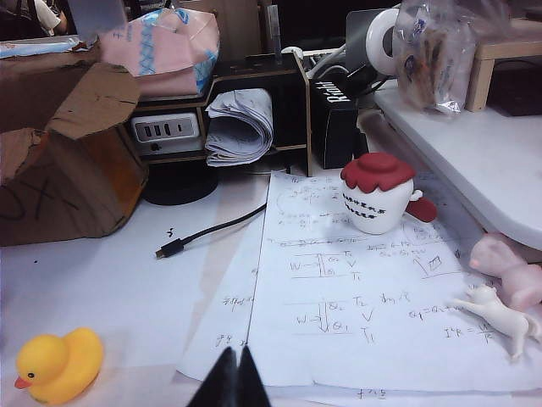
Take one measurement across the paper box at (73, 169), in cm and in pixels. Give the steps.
Real size ~ 19.0 cm
Edge pixels: (73, 52), (73, 237)
Apparent size = 237 - 52 = 185 px
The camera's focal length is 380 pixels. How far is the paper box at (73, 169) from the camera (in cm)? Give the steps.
Distance from the camera = focal length * real size / apparent size = 380 * 19.0 / 185 = 39.0 cm
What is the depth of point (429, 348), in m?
0.264
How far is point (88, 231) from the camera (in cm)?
40.5
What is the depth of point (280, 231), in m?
0.395
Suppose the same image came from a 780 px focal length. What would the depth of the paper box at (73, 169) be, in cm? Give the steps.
Distance from the camera = focal length * real size / apparent size = 780 * 19.0 / 185 = 80.1 cm
